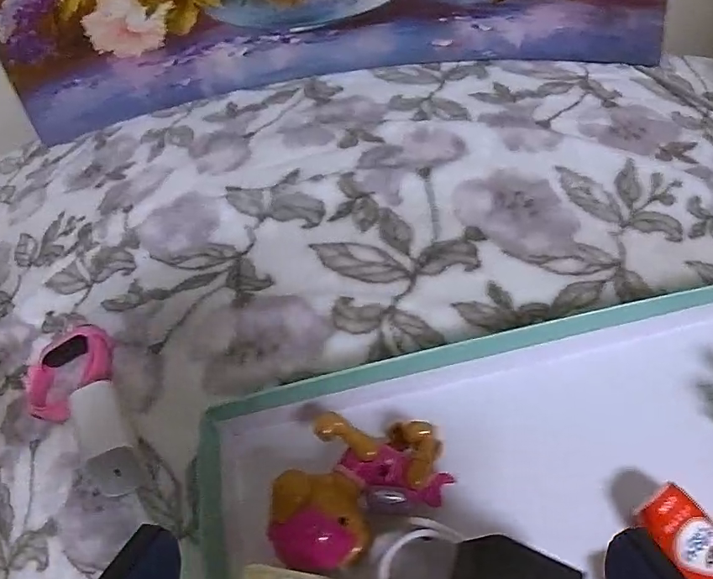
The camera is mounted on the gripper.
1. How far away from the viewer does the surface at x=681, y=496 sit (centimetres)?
roughly 16 cm
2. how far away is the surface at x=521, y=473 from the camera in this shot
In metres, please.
roughly 0.20 m
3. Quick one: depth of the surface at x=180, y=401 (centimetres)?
roughly 26 cm
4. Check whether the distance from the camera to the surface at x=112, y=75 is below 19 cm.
no
